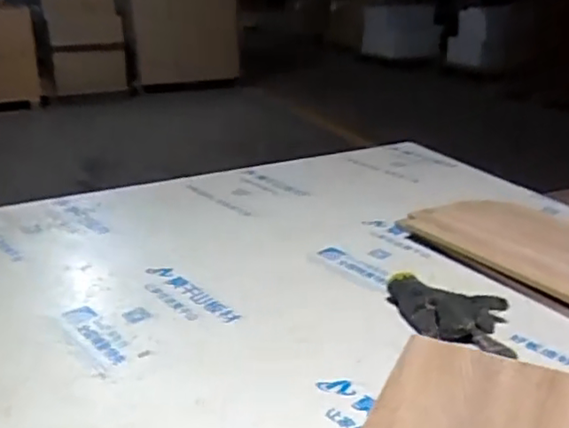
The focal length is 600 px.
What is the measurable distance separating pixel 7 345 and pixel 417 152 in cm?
117.7

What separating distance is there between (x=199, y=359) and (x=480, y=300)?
1.385ft

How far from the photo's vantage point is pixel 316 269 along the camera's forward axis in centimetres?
103.5

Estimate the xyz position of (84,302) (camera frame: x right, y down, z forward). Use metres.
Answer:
(-0.305, 0.134, 0.920)

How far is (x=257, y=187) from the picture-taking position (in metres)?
1.405

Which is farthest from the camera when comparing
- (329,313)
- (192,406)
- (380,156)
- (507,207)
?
(380,156)

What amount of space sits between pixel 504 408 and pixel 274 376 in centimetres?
28.0

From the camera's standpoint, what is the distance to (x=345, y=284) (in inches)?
39.48

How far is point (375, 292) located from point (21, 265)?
0.603m

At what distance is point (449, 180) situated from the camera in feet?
5.173

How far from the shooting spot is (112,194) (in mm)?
1296

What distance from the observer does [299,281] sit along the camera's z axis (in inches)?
40.46

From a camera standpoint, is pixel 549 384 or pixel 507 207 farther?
pixel 507 207

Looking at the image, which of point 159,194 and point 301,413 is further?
point 159,194

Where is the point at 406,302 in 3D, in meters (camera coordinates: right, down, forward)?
(0.181, 0.131, 0.895)

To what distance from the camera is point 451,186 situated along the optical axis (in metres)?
1.554

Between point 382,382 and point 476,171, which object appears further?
point 476,171

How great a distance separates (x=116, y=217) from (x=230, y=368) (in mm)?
538

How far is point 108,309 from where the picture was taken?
908mm

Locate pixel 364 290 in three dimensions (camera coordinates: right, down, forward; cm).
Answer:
(13.1, 12.5, 98.3)

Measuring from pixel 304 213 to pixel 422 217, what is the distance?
28.6 centimetres

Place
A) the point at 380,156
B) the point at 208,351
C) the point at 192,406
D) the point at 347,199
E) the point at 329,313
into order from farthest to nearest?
the point at 380,156, the point at 347,199, the point at 329,313, the point at 208,351, the point at 192,406

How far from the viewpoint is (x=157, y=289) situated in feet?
3.174
